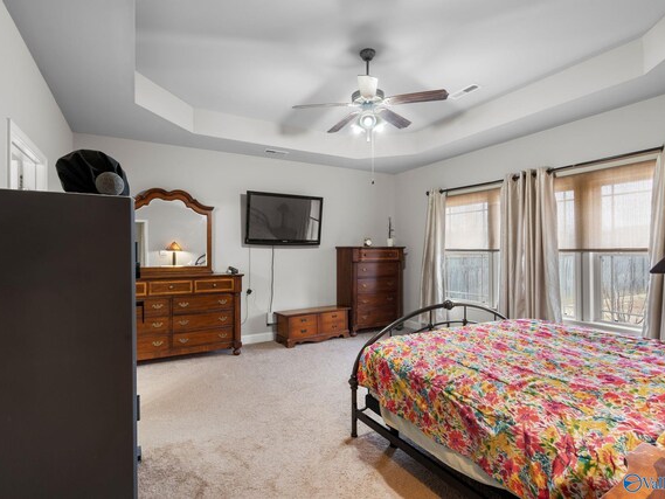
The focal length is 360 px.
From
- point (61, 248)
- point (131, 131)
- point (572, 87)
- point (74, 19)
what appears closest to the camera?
point (61, 248)

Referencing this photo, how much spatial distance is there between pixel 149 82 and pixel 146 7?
3.60 ft

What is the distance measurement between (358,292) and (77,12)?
13.8 feet

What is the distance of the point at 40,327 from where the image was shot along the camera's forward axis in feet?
3.91

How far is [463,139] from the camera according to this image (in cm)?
429

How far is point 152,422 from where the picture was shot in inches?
104

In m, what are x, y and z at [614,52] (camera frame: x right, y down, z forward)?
(2.21, -1.55, 2.94)

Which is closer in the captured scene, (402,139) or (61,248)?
(61,248)

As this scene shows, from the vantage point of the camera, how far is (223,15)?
7.83 feet

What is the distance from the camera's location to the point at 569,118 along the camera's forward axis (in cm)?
368

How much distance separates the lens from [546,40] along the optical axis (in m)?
2.78

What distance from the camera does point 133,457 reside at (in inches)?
50.9

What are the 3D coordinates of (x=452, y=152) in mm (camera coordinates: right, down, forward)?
(1578, -1276, 4847)

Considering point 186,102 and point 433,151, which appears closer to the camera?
point 186,102

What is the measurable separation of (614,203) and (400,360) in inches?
112

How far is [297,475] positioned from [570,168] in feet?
12.3

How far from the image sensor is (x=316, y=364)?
4.02 m

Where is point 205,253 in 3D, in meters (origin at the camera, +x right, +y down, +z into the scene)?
(-1.61, 0.04, 4.52)

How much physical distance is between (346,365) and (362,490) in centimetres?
205

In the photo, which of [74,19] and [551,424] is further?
[74,19]

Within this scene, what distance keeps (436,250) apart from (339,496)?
3.76m

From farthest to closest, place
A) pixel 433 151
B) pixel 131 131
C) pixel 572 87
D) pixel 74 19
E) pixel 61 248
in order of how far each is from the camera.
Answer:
pixel 433 151
pixel 131 131
pixel 572 87
pixel 74 19
pixel 61 248

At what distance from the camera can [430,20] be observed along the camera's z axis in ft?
8.20
